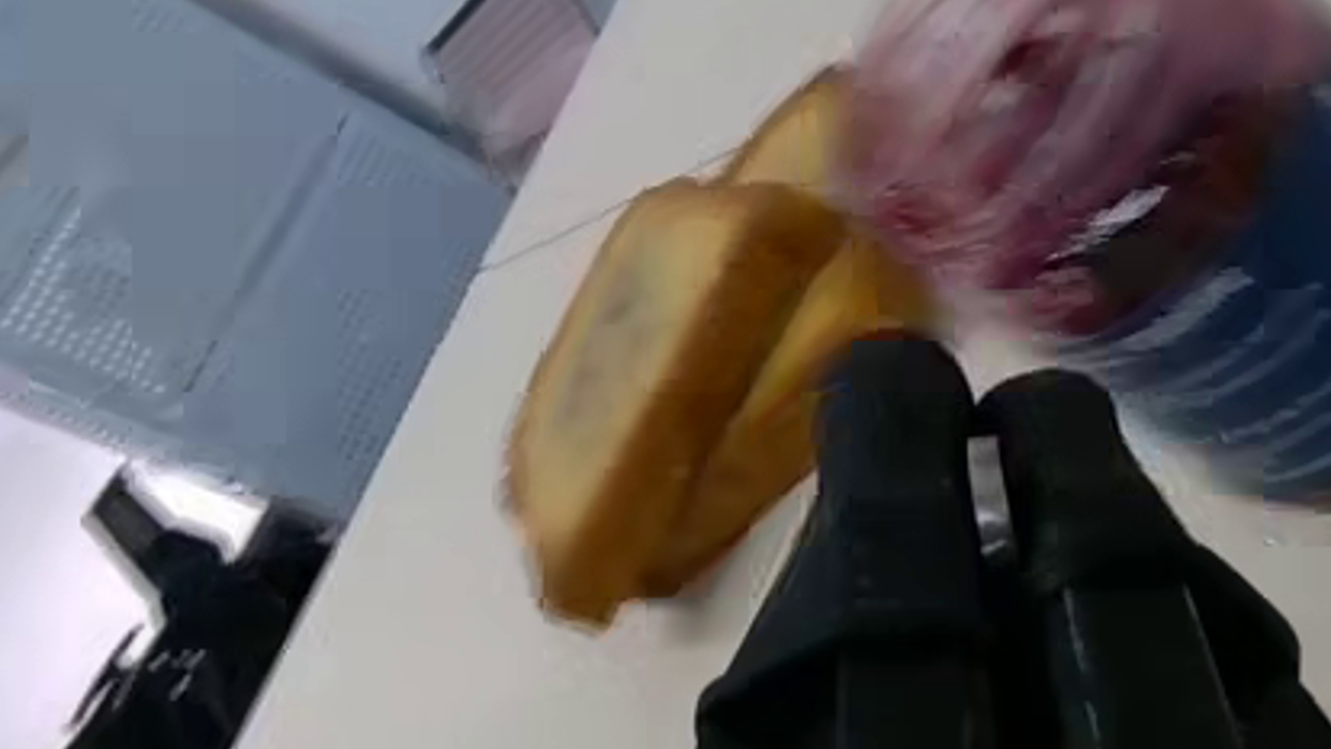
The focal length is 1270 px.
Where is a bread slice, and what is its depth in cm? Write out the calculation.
Location: (699, 278)
Edge pixels: (537, 566), (755, 183)
Apparent size = √((755 - 537)² + (566 - 183)²) = 441 px
Physical size ≈ 10.5 cm
Distance from the camera = focal length · physical size / apparent size = 1270 · 10.5 / 441 = 30.2 cm
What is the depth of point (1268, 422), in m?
0.16
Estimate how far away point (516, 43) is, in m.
1.08
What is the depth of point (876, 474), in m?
0.08
